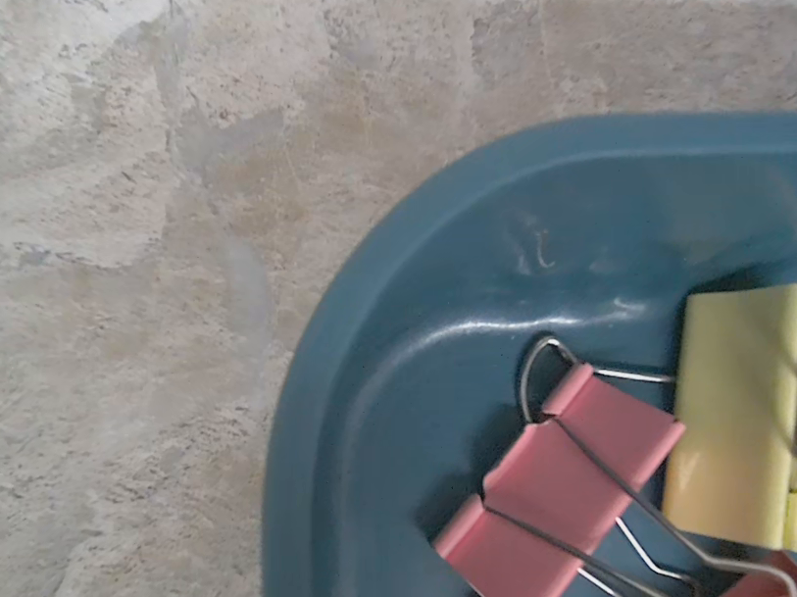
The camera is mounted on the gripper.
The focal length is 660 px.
Operator: Starting above the yellow binder clip located at 754,337, does the gripper need to move left in the image to reach the pink binder clip located at 544,484?
Robot: yes
Operator: Moving the pink binder clip located at 544,484 away from the photo's centre by pushing: which side is the pusher on, right or left?
Robot: left
Operator: Moving the yellow binder clip located at 754,337 away from the photo's centre by pushing: which side is the pusher on, right or left?
Robot: left
